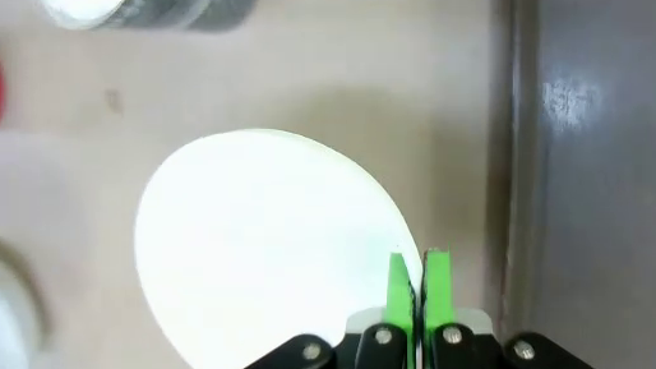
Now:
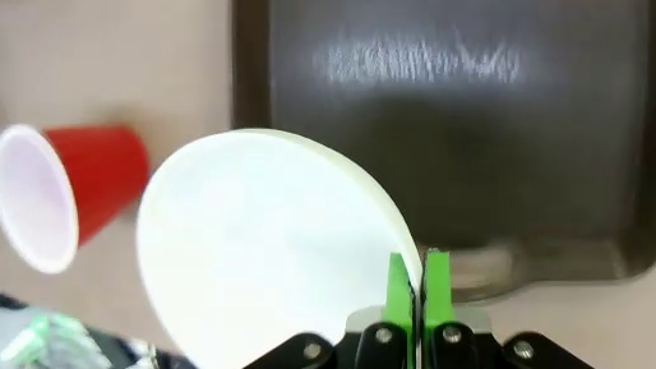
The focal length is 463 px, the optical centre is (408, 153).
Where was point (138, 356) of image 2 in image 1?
out of view
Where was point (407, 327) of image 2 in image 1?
on the gripper
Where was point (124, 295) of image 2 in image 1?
out of view
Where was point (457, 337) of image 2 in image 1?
on the gripper
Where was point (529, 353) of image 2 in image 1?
on the gripper
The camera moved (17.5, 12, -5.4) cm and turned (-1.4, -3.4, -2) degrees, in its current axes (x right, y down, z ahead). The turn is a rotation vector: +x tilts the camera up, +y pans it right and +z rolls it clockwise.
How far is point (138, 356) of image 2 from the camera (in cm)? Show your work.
Match in image 1: out of view, so can't triangulate
Depth by eye ≈ 56.6 cm
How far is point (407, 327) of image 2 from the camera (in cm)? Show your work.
Match in image 1: it moves with the camera, so can't triangulate
Depth by eye ≈ 11.2 cm
